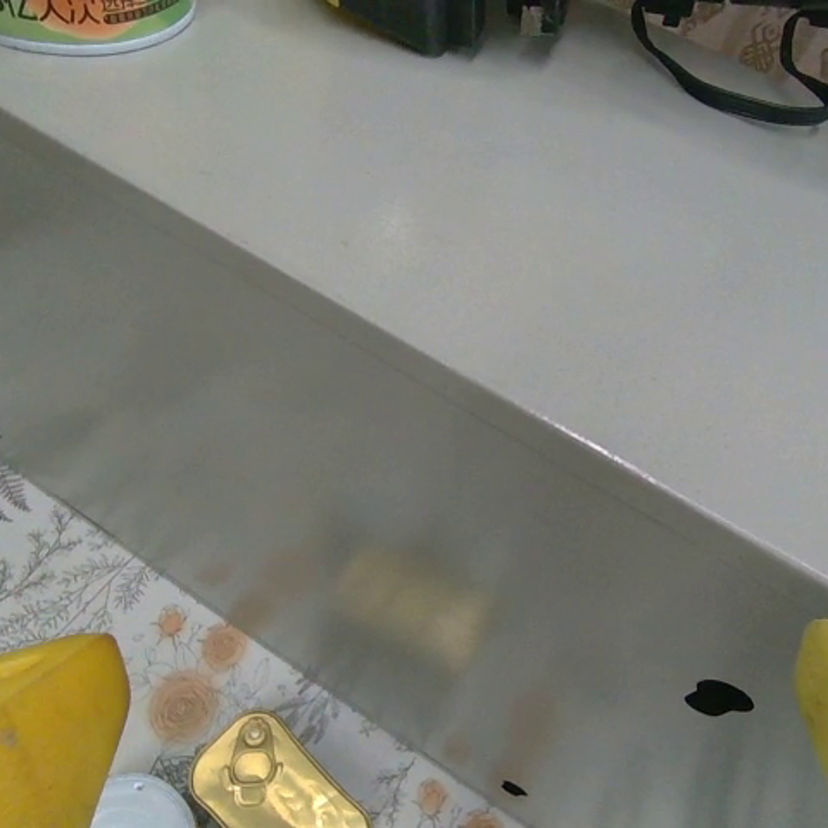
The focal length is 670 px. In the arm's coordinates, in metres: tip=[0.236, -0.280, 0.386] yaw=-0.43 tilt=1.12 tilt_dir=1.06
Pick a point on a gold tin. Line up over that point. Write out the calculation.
Gold tin: at (276, 785)
Where the gripper would land: (438, 700)
Gap right in the image ≈ -0.042 m
Gap up in the image ≈ 0.032 m (measured parallel to the ground, though from here the point appears below the landing spot)
Image right, in the arm's axes = (cos(yaw), sin(yaw)) = (cos(-0.43), sin(-0.43)) = (0.909, -0.417)
Image up, in the arm's axes = (-sin(yaw), cos(yaw)) = (0.417, 0.909)
Move = gap right * image right + gap up * image up = -0.042 * (0.909, -0.417) + 0.032 * (0.417, 0.909) = (-0.025, 0.047) m
New position = tip + move = (0.236, -0.280) + (-0.025, 0.047) = (0.211, -0.233) m
Distance to move = sqrt((-0.025)^2 + 0.047^2) = 0.053 m
Lined up before moving (within 0.02 m)? 0.053 >= 0.02, so no
